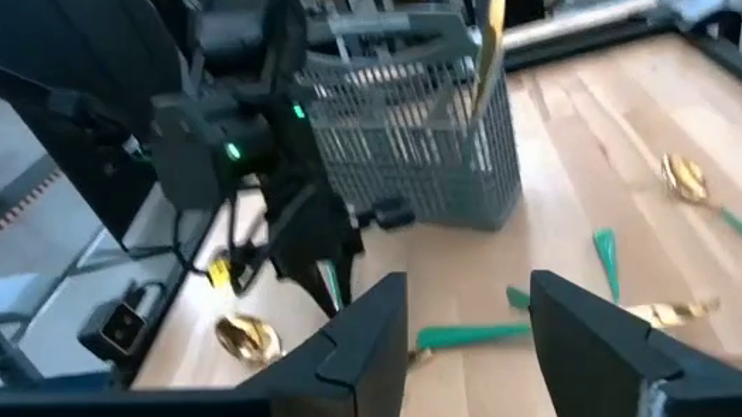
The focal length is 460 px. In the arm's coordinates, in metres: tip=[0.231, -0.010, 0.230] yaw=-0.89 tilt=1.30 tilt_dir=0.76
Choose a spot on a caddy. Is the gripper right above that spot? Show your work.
Caddy: pixel (414, 123)
Spot straight below the gripper: below the picture
Offset right in the picture ≈ -0.049 m
Offset up in the picture ≈ 0.325 m
Picture right, in the arm's axes = (cos(yaw), sin(yaw)) = (cos(-0.89), sin(-0.89)) = (0.629, -0.777)
Picture up, in the arm's axes = (-sin(yaw), cos(yaw)) = (0.777, 0.629)
Move = offset right × picture right + offset up × picture up = -0.049 × (0.629, -0.777) + 0.325 × (0.777, 0.629) = (0.222, 0.242) m
Target = tip + move = (0.231, -0.010) + (0.222, 0.242) = (0.453, 0.232) m
Distance to move = √(0.222² + 0.242²) = 0.328 m
Lined up (within 0.02 m)? 0.328 ≥ 0.02, so no
